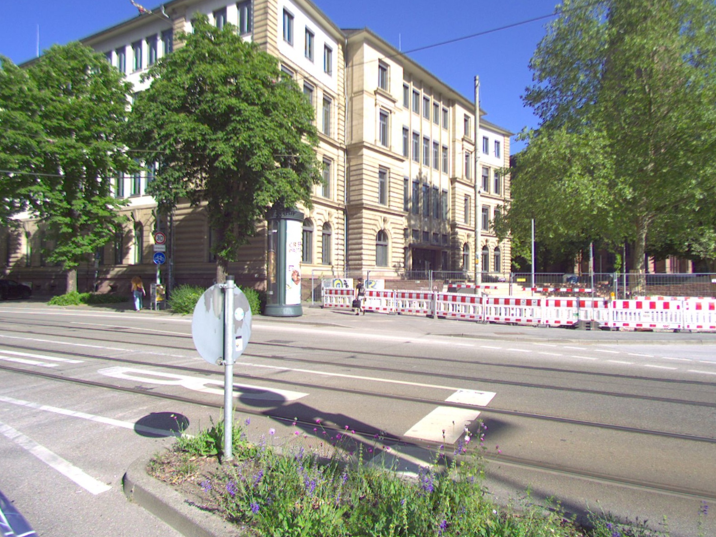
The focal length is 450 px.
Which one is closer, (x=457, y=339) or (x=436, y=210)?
(x=457, y=339)

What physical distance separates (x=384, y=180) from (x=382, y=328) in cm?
2266

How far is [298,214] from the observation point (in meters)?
19.2

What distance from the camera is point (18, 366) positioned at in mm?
7787

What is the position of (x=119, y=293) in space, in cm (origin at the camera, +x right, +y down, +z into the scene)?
(-1710, 177, 3233)

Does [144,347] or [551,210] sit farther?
[551,210]

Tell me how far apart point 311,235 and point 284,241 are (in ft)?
41.1

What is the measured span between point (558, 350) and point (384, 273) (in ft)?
82.7

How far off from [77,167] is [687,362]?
1026 inches

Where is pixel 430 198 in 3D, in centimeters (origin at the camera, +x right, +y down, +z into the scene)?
(674, -636, 4238)

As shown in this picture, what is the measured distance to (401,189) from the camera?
37.6m

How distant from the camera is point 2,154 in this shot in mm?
24201

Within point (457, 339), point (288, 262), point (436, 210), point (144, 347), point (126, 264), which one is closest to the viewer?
point (144, 347)

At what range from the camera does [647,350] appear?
10720 millimetres

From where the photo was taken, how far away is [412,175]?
132ft

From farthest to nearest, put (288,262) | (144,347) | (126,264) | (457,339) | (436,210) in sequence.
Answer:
(436,210) > (126,264) > (288,262) > (457,339) > (144,347)

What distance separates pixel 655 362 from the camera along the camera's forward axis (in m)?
8.85

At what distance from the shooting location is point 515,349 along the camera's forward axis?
34.9 ft

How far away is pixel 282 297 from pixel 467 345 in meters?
9.60

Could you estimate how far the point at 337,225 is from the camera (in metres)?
33.7

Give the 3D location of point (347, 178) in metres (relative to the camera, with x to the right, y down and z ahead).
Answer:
(-0.80, -6.68, 34.53)

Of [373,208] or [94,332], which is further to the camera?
[373,208]

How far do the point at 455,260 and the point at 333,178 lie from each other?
55.9ft
